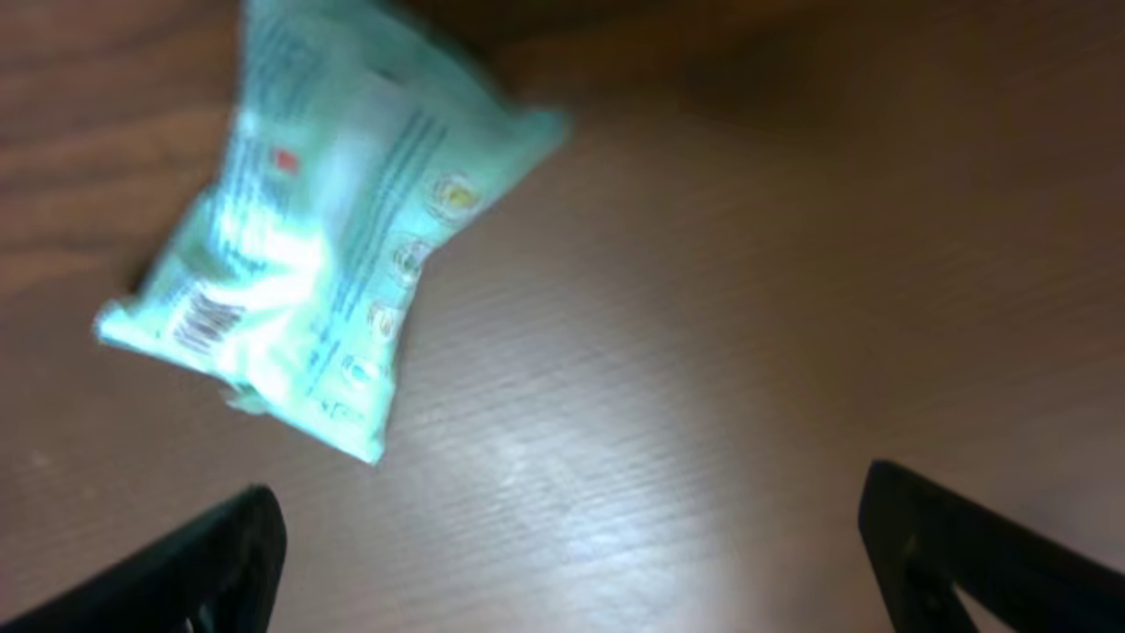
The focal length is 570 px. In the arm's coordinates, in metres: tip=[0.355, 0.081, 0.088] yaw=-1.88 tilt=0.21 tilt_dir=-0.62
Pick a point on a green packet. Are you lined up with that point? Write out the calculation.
Green packet: pixel (380, 146)
Where the gripper would land: (539, 349)
Error right in the picture ≈ -0.038 m
Error up in the picture ≈ 0.062 m
Picture right, in the arm's axes = (cos(yaw), sin(yaw)) = (cos(-1.88), sin(-1.88)) = (-0.304, -0.953)
Picture up, in the arm's axes = (-sin(yaw), cos(yaw)) = (0.953, -0.304)
Move = error right * picture right + error up * picture up = -0.038 * (-0.304, -0.953) + 0.062 * (0.953, -0.304) = (0.071, 0.017) m
Goal = tip + move = (0.355, 0.081) + (0.071, 0.017) = (0.426, 0.098) m
Distance to move = sqrt(0.071^2 + 0.017^2) = 0.073 m
Lined up (within 0.02 m)? 0.073 >= 0.02, so no
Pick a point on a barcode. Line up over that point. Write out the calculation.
Barcode: pixel (213, 317)
Where the gripper would land: (539, 349)
Error right in the picture ≈ -0.092 m
Error up in the picture ≈ 0.017 m
Picture right, in the arm's axes = (cos(yaw), sin(yaw)) = (cos(-1.88), sin(-1.88)) = (-0.304, -0.953)
Picture up, in the arm's axes = (-sin(yaw), cos(yaw)) = (0.953, -0.304)
Move = error right * picture right + error up * picture up = -0.092 * (-0.304, -0.953) + 0.017 * (0.953, -0.304) = (0.044, 0.083) m
Goal = tip + move = (0.355, 0.081) + (0.044, 0.083) = (0.399, 0.164) m
Distance to move = sqrt(0.044^2 + 0.083^2) = 0.094 m
Already lined up (within 0.02 m)? 0.094 >= 0.02, so no
